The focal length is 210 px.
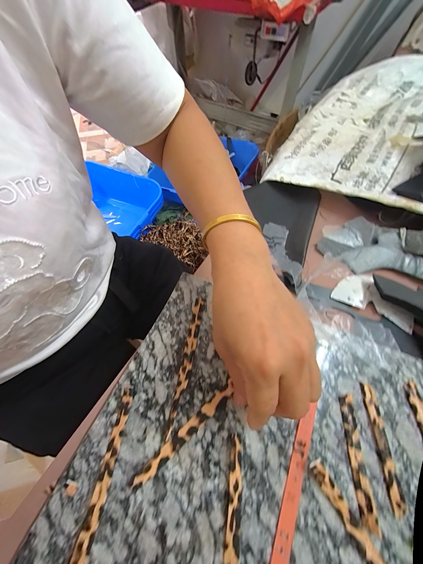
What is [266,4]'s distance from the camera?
2.414 ft

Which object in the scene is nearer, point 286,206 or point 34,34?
point 34,34

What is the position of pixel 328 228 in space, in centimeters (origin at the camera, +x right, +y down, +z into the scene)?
(17.2, -7.8, 30.3)

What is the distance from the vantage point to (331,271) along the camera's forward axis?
0.893 ft

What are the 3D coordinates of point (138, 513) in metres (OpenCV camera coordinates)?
(-0.057, 0.179, 0.160)

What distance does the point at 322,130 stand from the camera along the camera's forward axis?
40.0 centimetres

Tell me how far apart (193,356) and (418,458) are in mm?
207

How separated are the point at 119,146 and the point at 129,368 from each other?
1.844 meters

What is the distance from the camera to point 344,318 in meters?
0.227

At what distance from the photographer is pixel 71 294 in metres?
0.242

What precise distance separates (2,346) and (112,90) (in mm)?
241

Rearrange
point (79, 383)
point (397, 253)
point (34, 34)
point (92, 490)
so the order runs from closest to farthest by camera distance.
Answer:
point (34, 34) < point (92, 490) < point (397, 253) < point (79, 383)

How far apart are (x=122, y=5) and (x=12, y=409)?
46.2 centimetres

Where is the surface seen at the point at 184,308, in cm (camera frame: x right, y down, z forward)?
(-3.1, 3.0, 23.8)

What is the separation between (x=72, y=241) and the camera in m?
0.197

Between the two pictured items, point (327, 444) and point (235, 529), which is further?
point (327, 444)

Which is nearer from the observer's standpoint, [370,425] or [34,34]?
[34,34]

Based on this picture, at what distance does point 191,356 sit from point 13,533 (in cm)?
18.8

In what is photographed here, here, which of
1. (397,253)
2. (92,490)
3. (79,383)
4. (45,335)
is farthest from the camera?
(79,383)

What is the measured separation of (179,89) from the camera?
20.9 cm

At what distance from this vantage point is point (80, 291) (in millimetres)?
260

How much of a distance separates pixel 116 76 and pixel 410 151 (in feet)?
1.296

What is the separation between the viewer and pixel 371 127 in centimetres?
37.7
